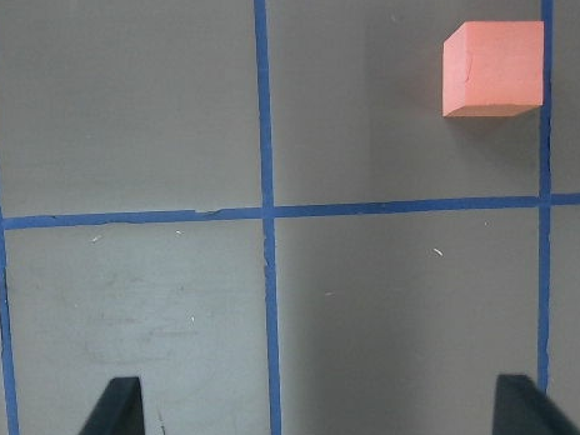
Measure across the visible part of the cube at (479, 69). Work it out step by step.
Physical span ≈ 7.6 cm
Opposite edges: (444, 69), (541, 69)
Span in the image = 541 - 444 = 97 px
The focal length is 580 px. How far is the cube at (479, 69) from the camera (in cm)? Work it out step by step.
Distance = focal length * physical span / span in the image = 580 * 7.6 / 97 = 45.4 cm
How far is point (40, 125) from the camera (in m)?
0.51
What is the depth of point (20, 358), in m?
0.52
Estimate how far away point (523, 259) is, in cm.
50.7
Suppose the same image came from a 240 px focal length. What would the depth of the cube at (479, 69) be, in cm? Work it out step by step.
Distance = focal length * physical span / span in the image = 240 * 7.6 / 97 = 18.8 cm
